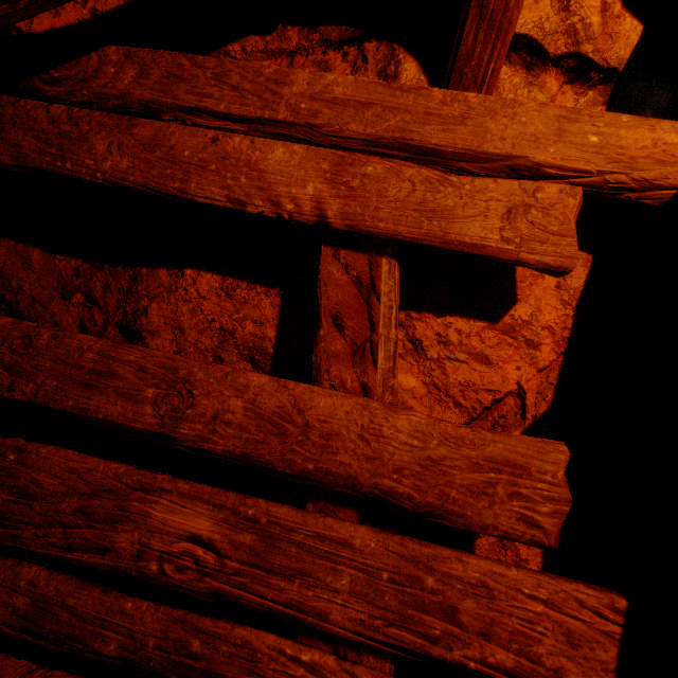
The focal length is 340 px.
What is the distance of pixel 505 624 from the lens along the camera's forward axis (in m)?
0.77

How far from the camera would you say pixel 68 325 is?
142cm

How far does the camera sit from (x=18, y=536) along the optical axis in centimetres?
86

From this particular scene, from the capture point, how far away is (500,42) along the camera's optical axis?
1.05 m

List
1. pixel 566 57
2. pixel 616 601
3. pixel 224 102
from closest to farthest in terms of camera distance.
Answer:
1. pixel 616 601
2. pixel 224 102
3. pixel 566 57

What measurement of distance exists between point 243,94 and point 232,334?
786 mm

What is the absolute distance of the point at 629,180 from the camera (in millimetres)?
967

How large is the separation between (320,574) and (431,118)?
1.29 metres

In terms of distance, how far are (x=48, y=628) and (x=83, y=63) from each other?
1.65m

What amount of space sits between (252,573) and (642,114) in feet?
6.89

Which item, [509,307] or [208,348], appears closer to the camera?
[509,307]

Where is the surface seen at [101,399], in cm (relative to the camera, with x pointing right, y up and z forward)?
(-63, -16, 90)

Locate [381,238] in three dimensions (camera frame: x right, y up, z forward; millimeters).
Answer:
(125, 291, 986)

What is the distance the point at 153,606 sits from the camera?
827mm

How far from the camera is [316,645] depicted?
85 cm

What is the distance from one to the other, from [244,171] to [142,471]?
89cm

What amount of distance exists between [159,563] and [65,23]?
2.00 meters

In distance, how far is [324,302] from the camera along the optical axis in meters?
1.02

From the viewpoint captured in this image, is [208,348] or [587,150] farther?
[208,348]

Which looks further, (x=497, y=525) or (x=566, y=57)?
(x=566, y=57)

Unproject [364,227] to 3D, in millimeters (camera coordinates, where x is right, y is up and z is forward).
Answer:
(75, 323, 979)

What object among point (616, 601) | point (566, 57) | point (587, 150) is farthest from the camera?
point (566, 57)

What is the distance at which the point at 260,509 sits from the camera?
2.78 ft
